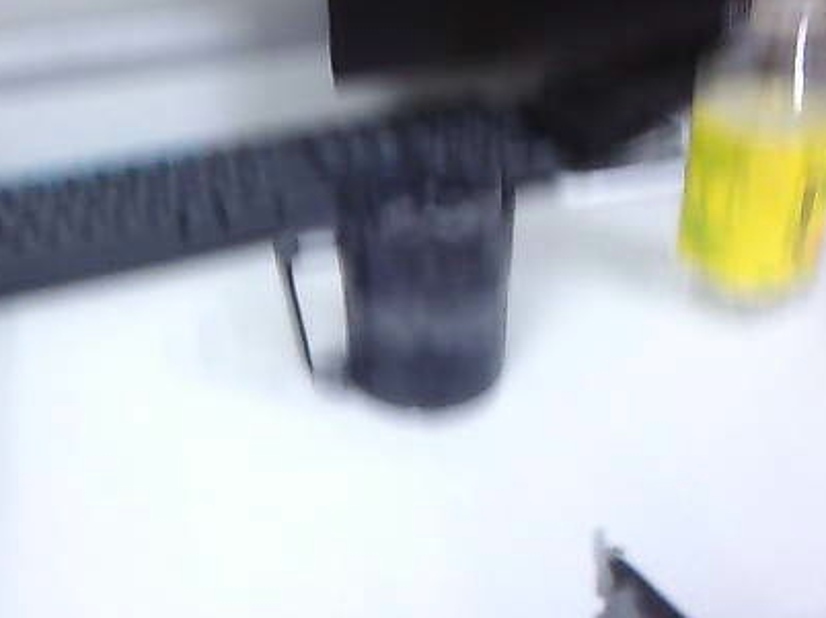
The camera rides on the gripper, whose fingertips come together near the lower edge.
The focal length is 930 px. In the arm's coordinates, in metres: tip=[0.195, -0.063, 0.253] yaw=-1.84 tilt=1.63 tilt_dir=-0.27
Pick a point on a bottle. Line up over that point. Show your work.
Bottle: at (769, 124)
Spot straight below the gripper: below the image
Offset right in the image ≈ 0.196 m
Offset up in the image ≈ 0.326 m
Image right, in the arm's axes = (cos(yaw), sin(yaw)) = (cos(-1.84), sin(-1.84)) = (-0.266, -0.964)
Image up, in the arm's axes = (-sin(yaw), cos(yaw)) = (0.964, -0.266)
Move = offset right × image right + offset up × image up = 0.196 × (-0.266, -0.964) + 0.326 × (0.964, -0.266) = (0.262, -0.276) m
Target = tip + move = (0.195, -0.063) + (0.262, -0.276) = (0.457, -0.339) m
Distance to move = √(0.262² + (-0.276)²) = 0.381 m
Lined up already (within 0.02 m)? 0.381 ≥ 0.02, so no
